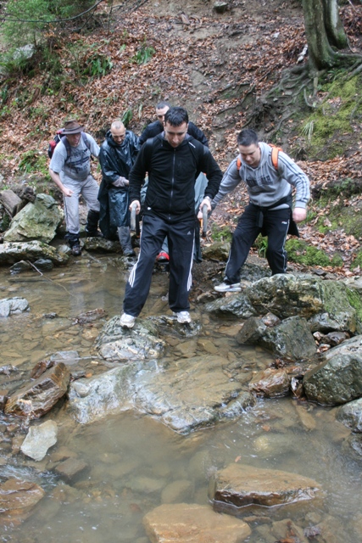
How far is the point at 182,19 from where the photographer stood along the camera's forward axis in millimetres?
14656

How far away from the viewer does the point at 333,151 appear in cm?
859

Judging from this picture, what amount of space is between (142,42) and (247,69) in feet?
14.0

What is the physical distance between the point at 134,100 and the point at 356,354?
10707 mm

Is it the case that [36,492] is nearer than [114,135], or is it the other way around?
[36,492]

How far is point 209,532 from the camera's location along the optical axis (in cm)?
248

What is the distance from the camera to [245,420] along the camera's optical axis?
351 cm

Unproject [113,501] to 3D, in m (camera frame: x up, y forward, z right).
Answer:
(-1.45, 2.73, -0.43)

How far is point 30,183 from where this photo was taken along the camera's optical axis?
1082cm

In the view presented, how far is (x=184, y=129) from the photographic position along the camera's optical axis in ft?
13.5

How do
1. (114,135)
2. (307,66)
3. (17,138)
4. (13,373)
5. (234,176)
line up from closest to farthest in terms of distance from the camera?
(13,373), (234,176), (114,135), (307,66), (17,138)

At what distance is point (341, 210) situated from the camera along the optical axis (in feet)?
24.8

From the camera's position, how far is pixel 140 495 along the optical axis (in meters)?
2.78

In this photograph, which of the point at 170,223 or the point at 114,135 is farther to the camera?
the point at 114,135

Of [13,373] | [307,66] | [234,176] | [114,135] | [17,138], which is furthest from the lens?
[17,138]

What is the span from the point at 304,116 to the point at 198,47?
5534 mm

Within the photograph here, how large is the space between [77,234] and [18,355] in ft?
11.8

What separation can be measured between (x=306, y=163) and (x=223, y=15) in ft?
28.3

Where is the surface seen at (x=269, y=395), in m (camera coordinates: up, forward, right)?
(-1.09, 3.80, 0.77)

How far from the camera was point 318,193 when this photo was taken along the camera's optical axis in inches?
314

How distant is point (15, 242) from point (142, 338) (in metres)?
4.07

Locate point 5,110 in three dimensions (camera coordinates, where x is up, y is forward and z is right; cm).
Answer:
(533, 1441, -583)

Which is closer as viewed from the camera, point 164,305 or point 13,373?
point 13,373
